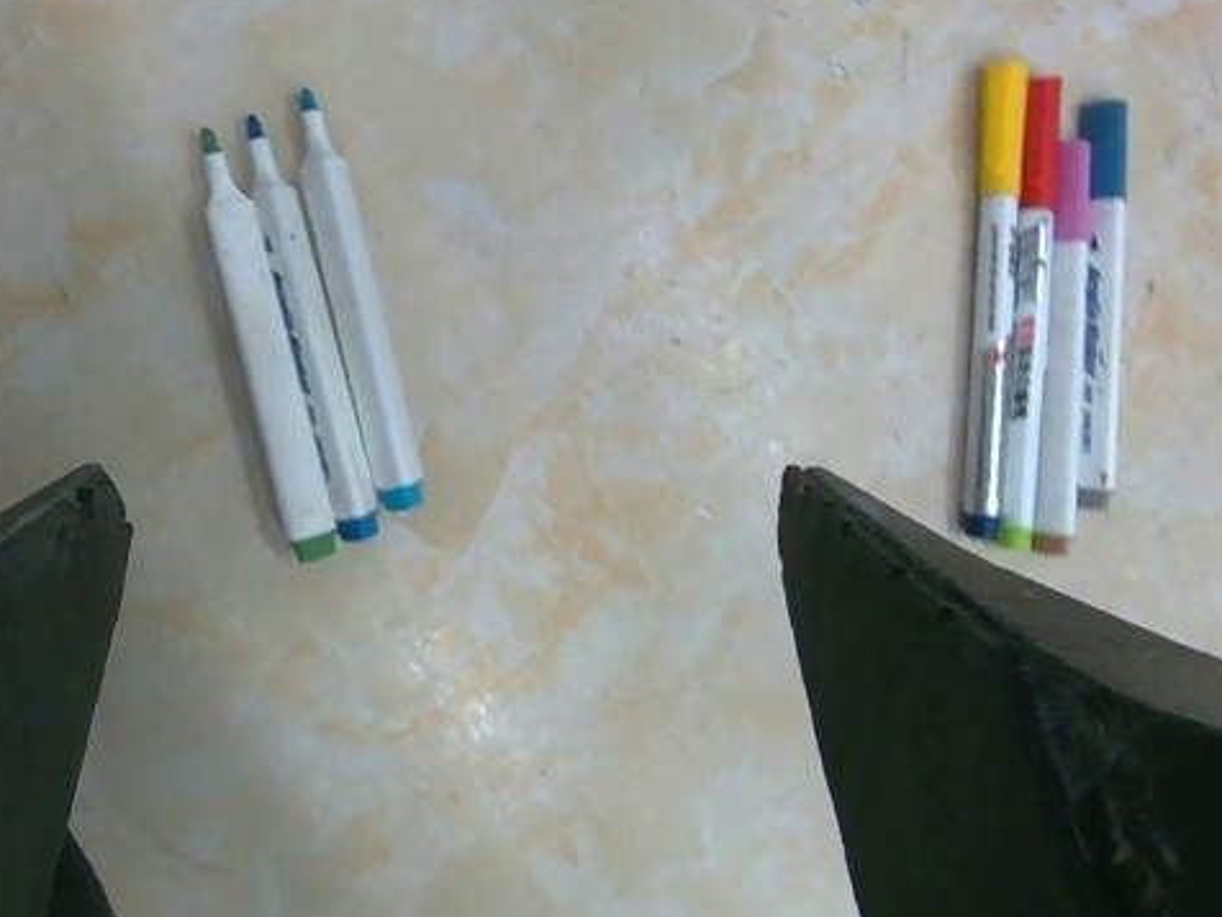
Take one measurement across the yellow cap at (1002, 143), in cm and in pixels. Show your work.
Real size ≈ 3.9 cm
Endpoints: (1001, 194), (1006, 61)
Size in pixels = √((1006 - 1001)² + (194 - 61)²) = 133 px
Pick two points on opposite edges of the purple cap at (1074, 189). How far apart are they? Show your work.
Real size ≈ 3.0 cm
Endpoints: (1074, 139), (1074, 240)
Size in pixels = 240 - 139 = 101 px
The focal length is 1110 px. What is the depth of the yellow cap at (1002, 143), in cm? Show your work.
Distance = focal length · real size / size in pixels = 1110 · 3.9 / 133 = 32.5 cm
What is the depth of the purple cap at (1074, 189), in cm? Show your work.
Distance = focal length · real size / size in pixels = 1110 · 3.0 / 101 = 33.0 cm
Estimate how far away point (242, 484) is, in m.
0.287
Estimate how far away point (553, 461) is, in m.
0.303
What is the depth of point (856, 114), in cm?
32.1
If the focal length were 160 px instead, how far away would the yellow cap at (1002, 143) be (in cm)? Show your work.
Distance = focal length · real size / size in pixels = 160 · 3.9 / 133 = 4.7 cm
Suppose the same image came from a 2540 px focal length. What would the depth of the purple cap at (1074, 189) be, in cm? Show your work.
Distance = focal length · real size / size in pixels = 2540 · 3.0 / 101 = 75.4 cm
